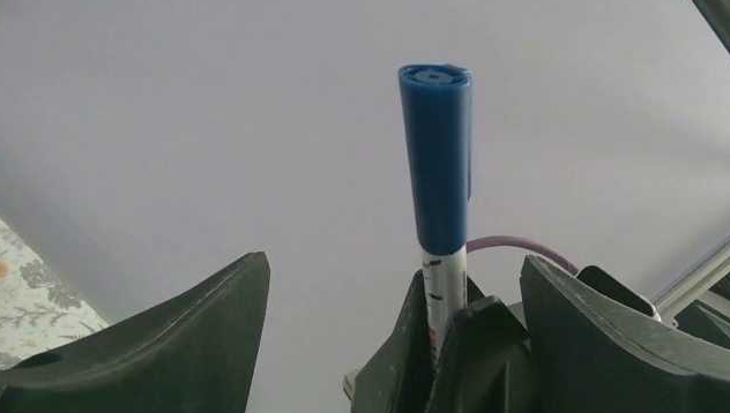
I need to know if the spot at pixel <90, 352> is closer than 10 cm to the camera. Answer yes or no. yes
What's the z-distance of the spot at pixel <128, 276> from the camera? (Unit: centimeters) 80.3 cm
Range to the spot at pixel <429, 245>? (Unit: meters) 0.103 m
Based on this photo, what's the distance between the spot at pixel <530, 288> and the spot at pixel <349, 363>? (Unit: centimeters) 71.7 cm
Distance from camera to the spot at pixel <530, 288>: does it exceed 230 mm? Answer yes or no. no
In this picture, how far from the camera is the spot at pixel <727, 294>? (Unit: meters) 4.644 m
